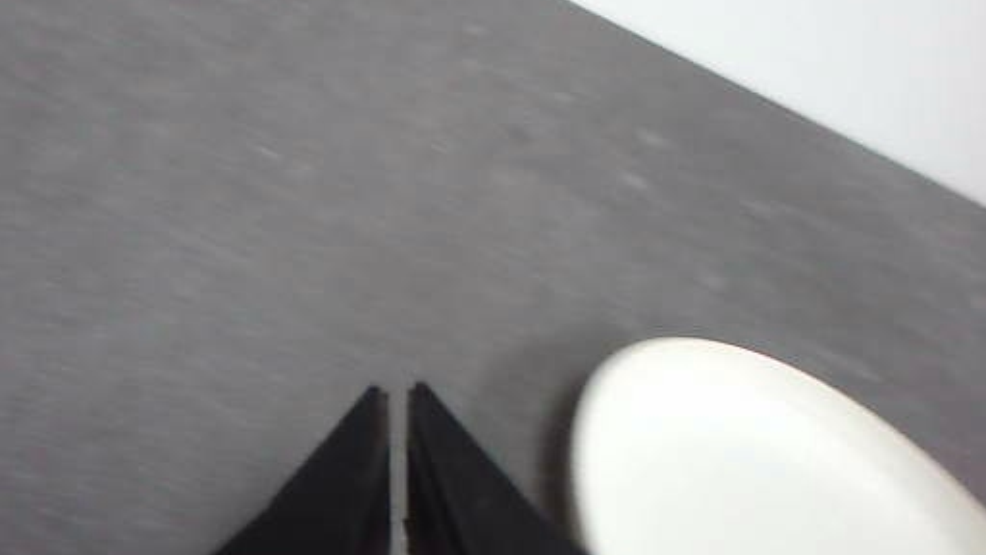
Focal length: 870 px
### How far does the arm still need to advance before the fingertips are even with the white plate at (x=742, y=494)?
15.8cm

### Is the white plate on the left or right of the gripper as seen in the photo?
right

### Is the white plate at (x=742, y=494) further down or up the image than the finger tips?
down

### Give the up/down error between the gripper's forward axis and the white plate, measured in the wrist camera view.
down 14.1cm

